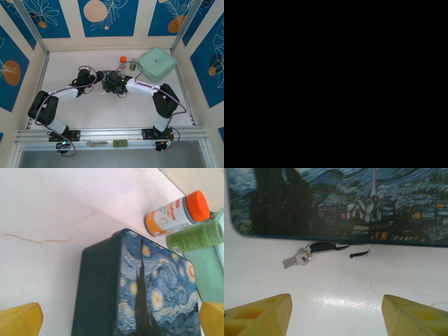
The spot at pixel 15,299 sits 15 cm from the camera.
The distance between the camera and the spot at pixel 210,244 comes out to 31 cm.
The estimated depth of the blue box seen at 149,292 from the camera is 14 cm.
